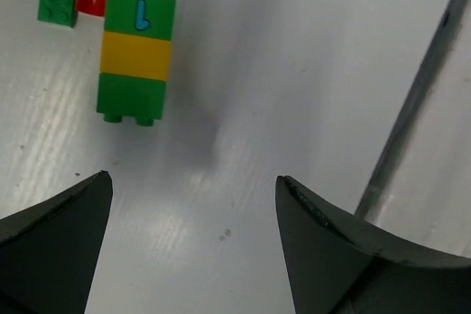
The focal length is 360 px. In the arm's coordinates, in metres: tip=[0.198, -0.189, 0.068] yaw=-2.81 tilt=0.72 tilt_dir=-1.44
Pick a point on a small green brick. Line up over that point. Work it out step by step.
Small green brick: at (56, 5)
Going straight down, the gripper lands at: (178, 149)
Gap right in the picture ≈ -0.062 m
Gap up in the picture ≈ 0.077 m
Picture right, in the arm's axes = (cos(yaw), sin(yaw)) = (cos(-2.81), sin(-2.81)) = (-0.946, -0.326)
Picture up, in the arm's axes = (-sin(yaw), cos(yaw)) = (0.326, -0.946)
Move = gap right * picture right + gap up * picture up = -0.062 * (-0.946, -0.326) + 0.077 * (0.326, -0.946) = (0.084, -0.053) m
Goal = tip + move = (0.198, -0.189) + (0.084, -0.053) = (0.282, -0.242) m
Length of the move = sqrt(0.084^2 + (-0.053)^2) = 0.099 m
Lined up before moving (within 0.02 m)? 0.099 >= 0.02, so no
